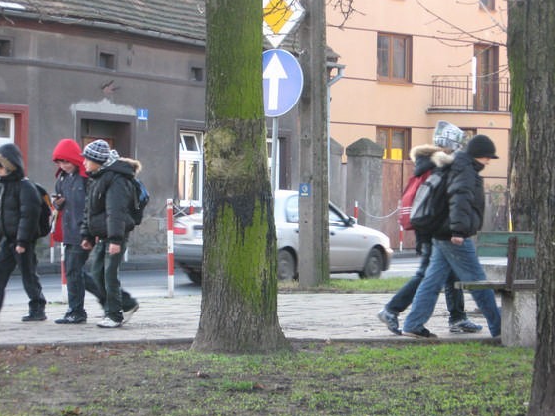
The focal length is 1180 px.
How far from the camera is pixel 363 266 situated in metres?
20.8

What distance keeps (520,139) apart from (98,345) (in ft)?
15.8

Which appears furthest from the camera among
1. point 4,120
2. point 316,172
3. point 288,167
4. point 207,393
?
point 288,167

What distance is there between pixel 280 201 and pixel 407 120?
21021 mm

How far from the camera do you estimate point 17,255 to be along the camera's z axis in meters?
11.3

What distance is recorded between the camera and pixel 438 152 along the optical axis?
995 centimetres

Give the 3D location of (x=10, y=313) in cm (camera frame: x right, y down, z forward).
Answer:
(-284, 113, 1259)

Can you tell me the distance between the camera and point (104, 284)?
431 inches

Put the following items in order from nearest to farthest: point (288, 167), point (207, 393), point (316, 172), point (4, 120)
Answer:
point (207, 393)
point (316, 172)
point (4, 120)
point (288, 167)

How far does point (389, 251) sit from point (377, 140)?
18.4m

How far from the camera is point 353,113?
38.3 metres

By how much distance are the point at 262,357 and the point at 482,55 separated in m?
35.5

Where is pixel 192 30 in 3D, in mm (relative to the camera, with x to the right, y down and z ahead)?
(-2085, -4378, 29148)

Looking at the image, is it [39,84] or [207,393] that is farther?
[39,84]

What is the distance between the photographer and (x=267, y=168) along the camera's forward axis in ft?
28.1

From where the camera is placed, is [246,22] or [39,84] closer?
[246,22]

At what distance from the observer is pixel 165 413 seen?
21.4ft

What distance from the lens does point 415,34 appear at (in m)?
39.7

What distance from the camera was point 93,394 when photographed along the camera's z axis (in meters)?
7.15

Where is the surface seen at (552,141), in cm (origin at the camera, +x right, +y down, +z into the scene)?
(132, -32, 565)

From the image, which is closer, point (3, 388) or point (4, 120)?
point (3, 388)

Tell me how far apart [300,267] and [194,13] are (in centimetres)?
1491

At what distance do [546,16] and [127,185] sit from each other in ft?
18.6
